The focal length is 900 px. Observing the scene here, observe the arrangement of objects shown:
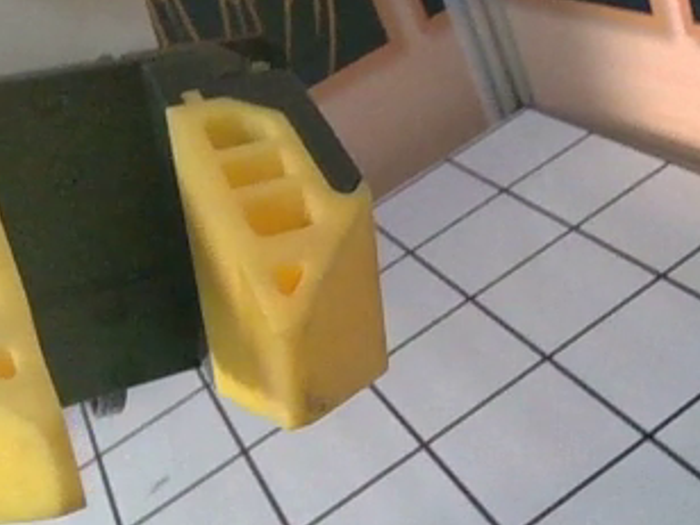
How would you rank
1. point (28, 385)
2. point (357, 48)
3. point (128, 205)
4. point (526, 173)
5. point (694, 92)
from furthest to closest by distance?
point (357, 48) → point (526, 173) → point (694, 92) → point (128, 205) → point (28, 385)

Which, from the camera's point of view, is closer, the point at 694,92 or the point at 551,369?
the point at 551,369

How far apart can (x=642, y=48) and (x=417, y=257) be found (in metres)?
0.25

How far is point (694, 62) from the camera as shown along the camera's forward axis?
65.5 cm

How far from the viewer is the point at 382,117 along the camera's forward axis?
2.919ft

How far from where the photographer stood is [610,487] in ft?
1.61

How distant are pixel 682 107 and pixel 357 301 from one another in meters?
0.63

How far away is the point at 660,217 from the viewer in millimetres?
662

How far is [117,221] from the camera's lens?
179 mm

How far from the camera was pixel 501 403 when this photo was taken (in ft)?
1.90

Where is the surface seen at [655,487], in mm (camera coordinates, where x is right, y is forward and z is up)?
(165, 480, -122)

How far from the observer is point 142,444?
702 mm

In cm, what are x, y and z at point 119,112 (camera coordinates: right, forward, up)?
(-4.4, 17.1, 2.8)

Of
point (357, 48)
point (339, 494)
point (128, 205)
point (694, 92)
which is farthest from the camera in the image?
point (357, 48)

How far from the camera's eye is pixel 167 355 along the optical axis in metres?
0.19

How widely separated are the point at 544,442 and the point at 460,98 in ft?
1.54

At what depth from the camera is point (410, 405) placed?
61.3 cm

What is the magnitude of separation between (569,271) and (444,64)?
1.061 feet

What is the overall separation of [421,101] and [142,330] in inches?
29.23

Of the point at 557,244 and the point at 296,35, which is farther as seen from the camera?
the point at 296,35

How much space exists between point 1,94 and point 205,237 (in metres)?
0.05

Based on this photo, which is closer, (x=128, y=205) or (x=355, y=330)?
(x=355, y=330)

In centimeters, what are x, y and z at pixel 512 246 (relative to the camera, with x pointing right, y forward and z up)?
(12.9, 70.8, 1.3)
